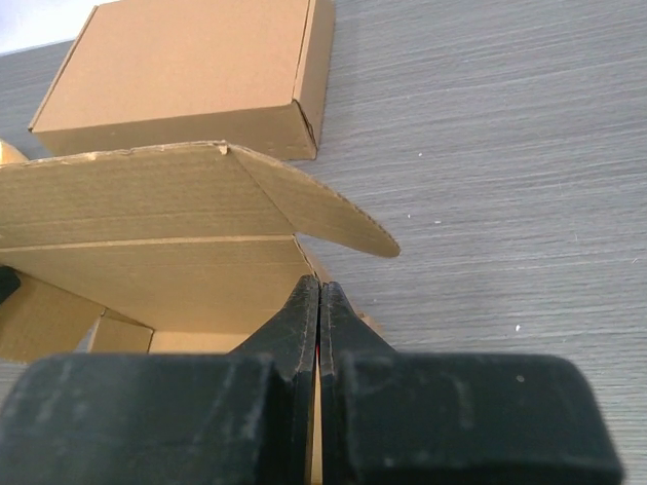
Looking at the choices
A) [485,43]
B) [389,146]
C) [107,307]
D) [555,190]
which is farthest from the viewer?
[485,43]

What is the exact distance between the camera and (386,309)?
27.7cm

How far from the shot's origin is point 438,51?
0.372 m

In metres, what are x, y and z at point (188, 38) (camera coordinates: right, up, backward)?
(-0.124, 0.188, -0.368)

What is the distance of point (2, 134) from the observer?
48.3cm

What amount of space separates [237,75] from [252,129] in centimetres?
4.7

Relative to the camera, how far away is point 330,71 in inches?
15.53

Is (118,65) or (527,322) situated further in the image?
(118,65)

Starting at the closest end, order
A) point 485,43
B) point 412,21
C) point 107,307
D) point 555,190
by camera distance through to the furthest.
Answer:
point 107,307 < point 555,190 < point 485,43 < point 412,21

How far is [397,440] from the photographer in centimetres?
3.0

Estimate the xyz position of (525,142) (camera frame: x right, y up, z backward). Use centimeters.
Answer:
(15.7, 7.8, -30.8)

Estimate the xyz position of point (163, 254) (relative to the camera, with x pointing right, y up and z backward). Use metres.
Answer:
(-0.067, -0.005, -0.169)

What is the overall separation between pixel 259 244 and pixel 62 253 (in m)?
0.099

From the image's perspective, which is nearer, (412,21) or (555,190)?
(555,190)

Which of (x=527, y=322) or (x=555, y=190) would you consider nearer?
(x=527, y=322)

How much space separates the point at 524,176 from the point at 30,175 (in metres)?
0.296

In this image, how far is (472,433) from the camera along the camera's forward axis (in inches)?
1.21

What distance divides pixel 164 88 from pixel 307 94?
0.125 metres

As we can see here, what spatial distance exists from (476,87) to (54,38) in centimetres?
56.8

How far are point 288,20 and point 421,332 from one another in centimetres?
28.2

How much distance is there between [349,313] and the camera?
10.9cm

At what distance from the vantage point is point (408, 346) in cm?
26.2

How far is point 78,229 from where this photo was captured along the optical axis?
0.515ft
